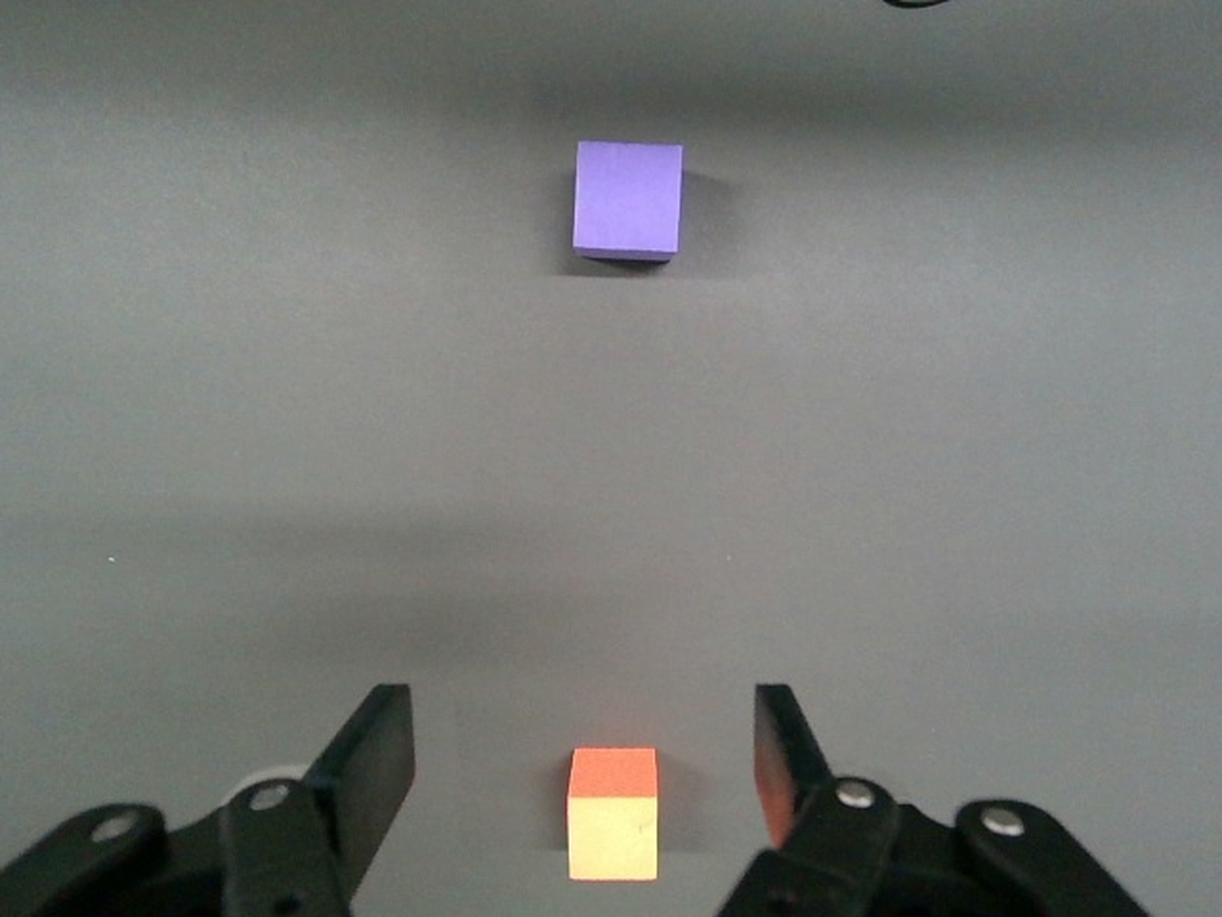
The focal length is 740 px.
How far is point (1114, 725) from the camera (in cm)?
54.1
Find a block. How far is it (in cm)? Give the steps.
Position in the image: (631, 182)
Endpoints: (625, 257), (630, 143)
Size in pixels = √((630 - 625)² + (257 - 143)²) = 114 px
Physical size ≈ 6.5 cm
Depth = focal length × physical size / size in pixels = 740 × 6.5 / 114 = 42.2 cm
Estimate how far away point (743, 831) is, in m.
0.561
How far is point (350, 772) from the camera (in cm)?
12.2
